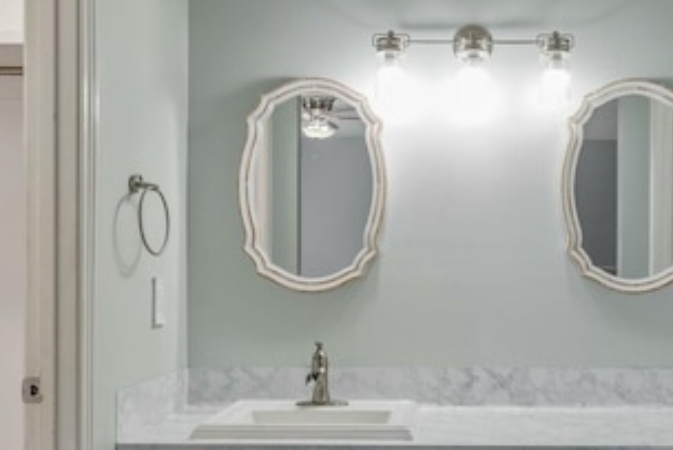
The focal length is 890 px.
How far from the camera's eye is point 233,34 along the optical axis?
301 cm

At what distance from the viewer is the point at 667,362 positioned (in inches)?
109

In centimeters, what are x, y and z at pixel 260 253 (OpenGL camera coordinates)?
(-24, -10, -294)

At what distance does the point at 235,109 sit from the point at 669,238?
1.48 meters

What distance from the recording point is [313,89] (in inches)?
116

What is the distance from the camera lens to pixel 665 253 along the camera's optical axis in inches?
109

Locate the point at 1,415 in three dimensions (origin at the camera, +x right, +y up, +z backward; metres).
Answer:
(-1.10, -0.64, -3.10)

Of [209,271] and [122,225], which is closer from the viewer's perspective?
[122,225]

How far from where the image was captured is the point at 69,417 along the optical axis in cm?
216

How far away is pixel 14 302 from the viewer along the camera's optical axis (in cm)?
310

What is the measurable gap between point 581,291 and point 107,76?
1.55m

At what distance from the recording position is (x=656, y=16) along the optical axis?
9.29ft

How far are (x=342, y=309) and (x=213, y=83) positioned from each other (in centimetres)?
85

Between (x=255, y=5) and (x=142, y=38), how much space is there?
513 mm

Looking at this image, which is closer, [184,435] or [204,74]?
[184,435]

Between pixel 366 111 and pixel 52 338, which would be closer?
pixel 52 338

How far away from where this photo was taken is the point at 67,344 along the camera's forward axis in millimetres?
2174

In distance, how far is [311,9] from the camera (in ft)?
9.78

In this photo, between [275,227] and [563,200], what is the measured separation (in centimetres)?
94

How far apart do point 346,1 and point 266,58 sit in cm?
32

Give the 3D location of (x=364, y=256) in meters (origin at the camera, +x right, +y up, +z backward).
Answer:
(0.09, -0.10, -2.90)
